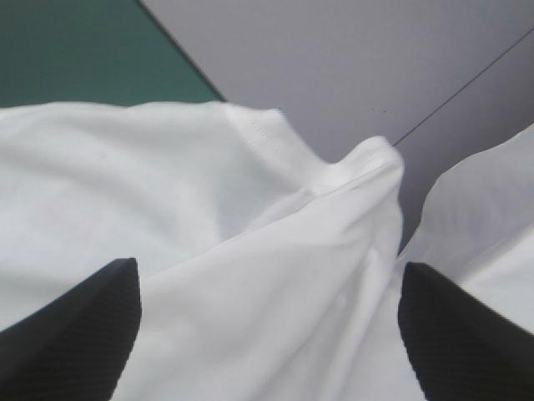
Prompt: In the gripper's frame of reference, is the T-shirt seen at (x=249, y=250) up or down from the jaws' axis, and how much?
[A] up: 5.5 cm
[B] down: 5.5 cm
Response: B

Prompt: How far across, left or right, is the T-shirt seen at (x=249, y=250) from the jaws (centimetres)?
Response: left: 1.2 cm

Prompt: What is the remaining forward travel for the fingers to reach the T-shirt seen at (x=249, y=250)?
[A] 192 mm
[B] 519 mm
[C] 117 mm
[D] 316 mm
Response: C

